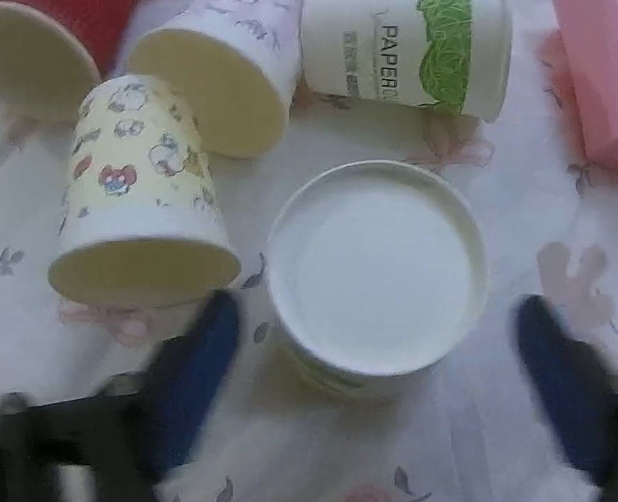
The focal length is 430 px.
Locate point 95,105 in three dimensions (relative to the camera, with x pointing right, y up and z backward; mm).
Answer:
(-80, 49, -137)

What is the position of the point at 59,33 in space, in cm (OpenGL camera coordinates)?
(-10.8, 8.3, -14.0)

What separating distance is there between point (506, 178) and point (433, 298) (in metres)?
0.11

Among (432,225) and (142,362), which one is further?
(142,362)

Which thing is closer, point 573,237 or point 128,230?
point 128,230

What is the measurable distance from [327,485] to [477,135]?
0.17 m

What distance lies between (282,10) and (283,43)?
0.054 feet

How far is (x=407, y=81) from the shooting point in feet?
0.51

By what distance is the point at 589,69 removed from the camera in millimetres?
163

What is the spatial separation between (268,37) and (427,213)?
89 millimetres

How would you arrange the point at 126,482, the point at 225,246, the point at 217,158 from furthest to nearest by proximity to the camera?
the point at 217,158 > the point at 225,246 > the point at 126,482

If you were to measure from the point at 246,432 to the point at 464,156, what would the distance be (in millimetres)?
151

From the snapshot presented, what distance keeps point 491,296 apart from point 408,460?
7.5cm

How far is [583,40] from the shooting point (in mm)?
164

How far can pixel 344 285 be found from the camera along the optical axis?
0.320 ft

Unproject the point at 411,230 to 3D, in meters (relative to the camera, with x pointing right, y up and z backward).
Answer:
(0.025, 0.005, -0.101)

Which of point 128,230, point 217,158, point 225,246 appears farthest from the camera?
point 217,158

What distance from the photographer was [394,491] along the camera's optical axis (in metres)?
0.15

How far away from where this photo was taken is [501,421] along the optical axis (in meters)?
0.15

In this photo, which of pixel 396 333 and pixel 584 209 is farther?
pixel 584 209

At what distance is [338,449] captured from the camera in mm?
155

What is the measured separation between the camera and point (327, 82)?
0.550 feet

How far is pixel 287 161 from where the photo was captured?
0.19m
